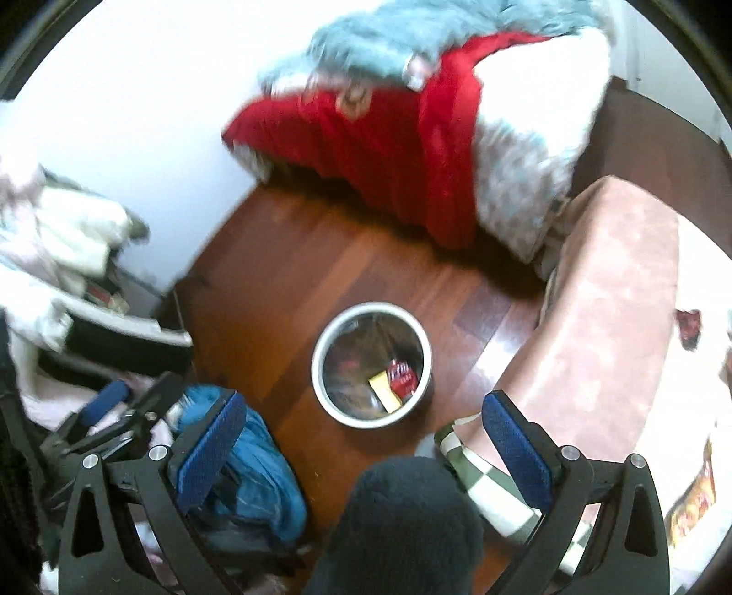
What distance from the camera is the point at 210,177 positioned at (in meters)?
1.26

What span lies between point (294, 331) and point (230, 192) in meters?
1.01

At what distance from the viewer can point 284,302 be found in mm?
1062

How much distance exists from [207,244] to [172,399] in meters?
1.63

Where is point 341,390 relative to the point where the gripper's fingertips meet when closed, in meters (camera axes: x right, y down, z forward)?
(-0.050, 0.143, 0.492)

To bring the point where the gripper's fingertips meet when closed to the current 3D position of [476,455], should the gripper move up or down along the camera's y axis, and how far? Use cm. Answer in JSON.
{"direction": "down", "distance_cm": 11.9}

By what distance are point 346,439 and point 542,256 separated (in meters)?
0.73

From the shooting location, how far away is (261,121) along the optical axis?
0.98 m

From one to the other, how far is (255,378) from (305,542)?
0.61m

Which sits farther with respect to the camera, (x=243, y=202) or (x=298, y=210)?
(x=243, y=202)

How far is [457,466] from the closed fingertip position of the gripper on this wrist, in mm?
218

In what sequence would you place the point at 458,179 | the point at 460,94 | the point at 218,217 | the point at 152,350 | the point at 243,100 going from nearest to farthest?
the point at 460,94
the point at 458,179
the point at 152,350
the point at 243,100
the point at 218,217

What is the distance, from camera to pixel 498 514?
0.715 feet

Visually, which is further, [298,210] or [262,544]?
[298,210]

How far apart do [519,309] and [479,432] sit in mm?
549

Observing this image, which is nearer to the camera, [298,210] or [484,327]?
[484,327]

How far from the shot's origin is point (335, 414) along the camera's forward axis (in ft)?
1.68

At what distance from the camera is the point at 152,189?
1.05m

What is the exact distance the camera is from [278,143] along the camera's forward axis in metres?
1.01

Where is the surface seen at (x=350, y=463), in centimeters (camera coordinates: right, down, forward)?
(-3.7, 43.2, 71.7)

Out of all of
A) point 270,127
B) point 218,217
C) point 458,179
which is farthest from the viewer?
point 218,217

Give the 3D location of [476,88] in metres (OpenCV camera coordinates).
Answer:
(0.234, -0.461, 0.415)

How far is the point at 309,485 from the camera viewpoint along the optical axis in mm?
728

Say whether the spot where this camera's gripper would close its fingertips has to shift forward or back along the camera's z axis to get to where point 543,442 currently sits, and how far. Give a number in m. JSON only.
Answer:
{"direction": "back", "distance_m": 0.062}

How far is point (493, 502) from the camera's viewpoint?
22.6 centimetres

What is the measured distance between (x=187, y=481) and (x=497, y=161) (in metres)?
0.62

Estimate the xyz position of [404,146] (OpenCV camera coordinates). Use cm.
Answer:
(9.8, -39.9, 59.8)
